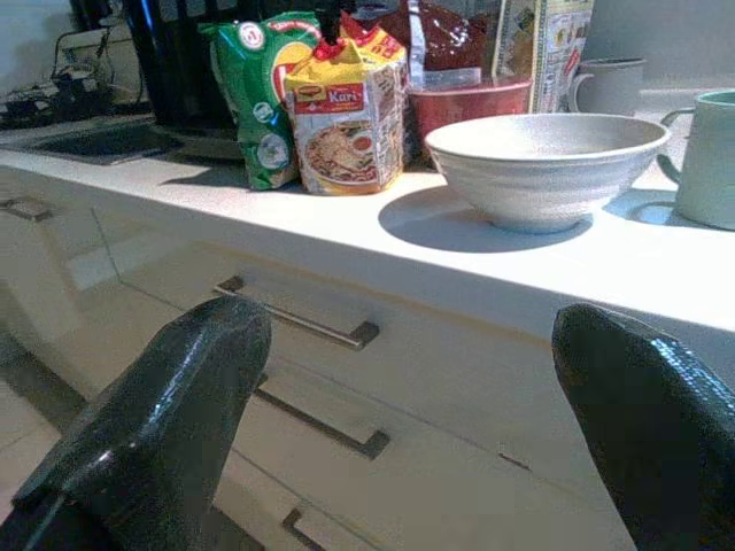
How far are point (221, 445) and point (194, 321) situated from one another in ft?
0.070

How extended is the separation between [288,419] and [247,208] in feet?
0.834

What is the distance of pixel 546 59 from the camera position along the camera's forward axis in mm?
589

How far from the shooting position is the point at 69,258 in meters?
0.802

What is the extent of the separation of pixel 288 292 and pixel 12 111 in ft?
4.020

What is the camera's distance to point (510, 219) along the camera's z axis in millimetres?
333

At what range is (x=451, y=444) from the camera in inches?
15.47

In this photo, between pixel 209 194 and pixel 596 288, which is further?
pixel 209 194

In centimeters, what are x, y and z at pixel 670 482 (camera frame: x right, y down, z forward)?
(4.3, 3.0, 6.6)

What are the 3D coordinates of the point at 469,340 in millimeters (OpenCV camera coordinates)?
(69, 46, 327)

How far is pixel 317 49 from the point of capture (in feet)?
1.413

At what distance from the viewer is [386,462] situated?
0.464m

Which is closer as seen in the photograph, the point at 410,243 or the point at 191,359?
the point at 191,359

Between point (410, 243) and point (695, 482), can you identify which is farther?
point (410, 243)

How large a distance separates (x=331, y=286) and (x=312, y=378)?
130 mm

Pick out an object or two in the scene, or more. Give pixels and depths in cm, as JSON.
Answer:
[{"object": "bowl", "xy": [546, 168], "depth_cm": 27.6}]

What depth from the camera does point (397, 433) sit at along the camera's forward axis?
43.2cm

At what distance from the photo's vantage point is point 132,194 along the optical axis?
0.542 metres
